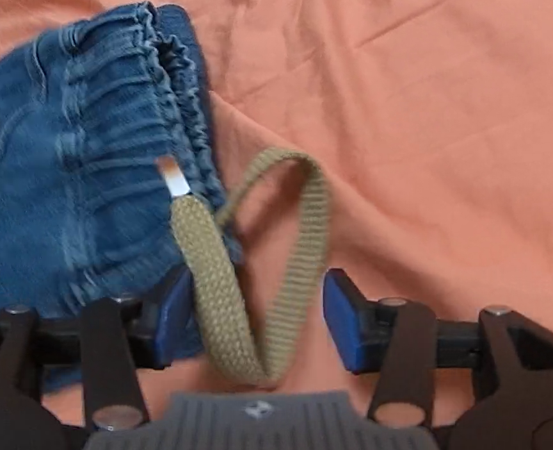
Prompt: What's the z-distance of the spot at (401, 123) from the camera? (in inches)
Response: ~7.7 inches

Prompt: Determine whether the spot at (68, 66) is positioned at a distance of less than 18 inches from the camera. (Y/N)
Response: Y

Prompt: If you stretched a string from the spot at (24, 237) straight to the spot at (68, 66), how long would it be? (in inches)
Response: ~4.2 inches

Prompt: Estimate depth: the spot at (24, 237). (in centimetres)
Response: ~19.5 centimetres

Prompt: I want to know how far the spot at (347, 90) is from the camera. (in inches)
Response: ~8.5 inches

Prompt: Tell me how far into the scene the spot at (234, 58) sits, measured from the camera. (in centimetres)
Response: ~25.9 centimetres

